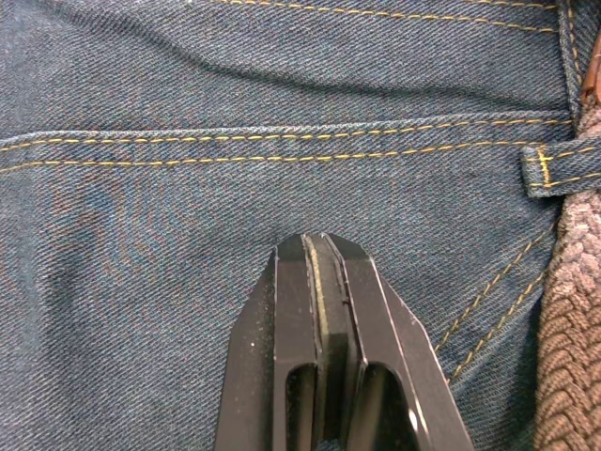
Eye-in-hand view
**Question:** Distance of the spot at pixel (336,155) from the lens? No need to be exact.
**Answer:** 10 cm

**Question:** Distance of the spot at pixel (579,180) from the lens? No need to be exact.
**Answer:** 9 cm

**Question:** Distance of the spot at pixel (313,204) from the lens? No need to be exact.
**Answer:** 10 cm

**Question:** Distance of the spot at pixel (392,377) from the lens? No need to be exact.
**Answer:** 6 cm

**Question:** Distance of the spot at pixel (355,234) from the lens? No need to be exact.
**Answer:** 10 cm

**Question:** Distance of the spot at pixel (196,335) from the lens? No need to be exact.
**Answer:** 10 cm

